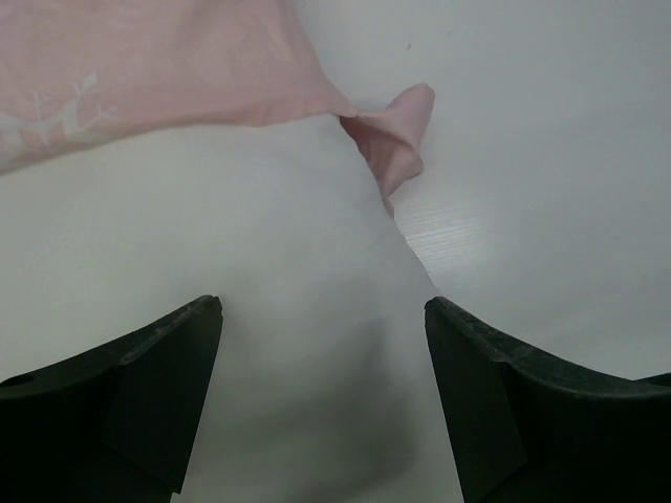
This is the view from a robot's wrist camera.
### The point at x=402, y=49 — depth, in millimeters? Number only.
373

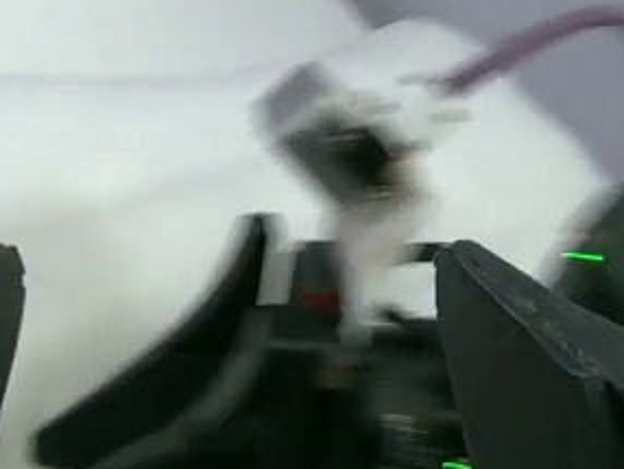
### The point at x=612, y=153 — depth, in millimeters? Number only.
796

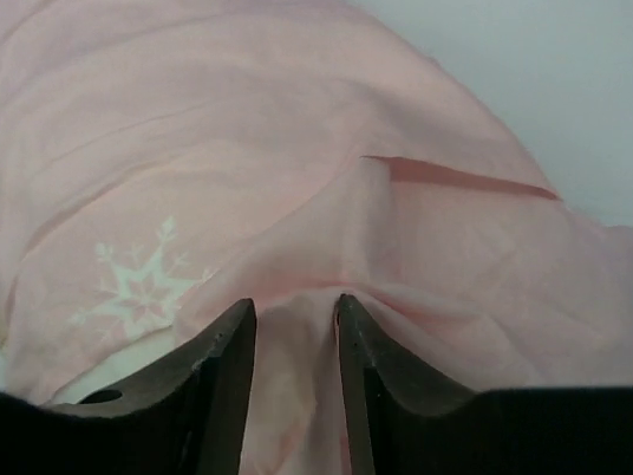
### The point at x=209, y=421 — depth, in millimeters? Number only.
98

